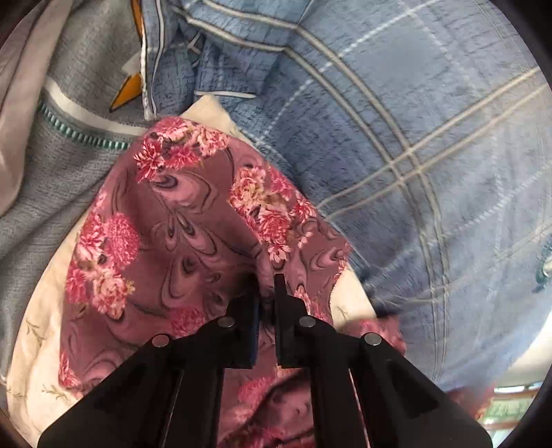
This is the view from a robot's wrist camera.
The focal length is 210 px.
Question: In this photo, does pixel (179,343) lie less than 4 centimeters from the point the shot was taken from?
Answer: No.

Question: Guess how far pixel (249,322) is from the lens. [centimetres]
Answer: Depth: 7.9 centimeters.

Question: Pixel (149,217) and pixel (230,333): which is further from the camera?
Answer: Pixel (149,217) lies farther out.

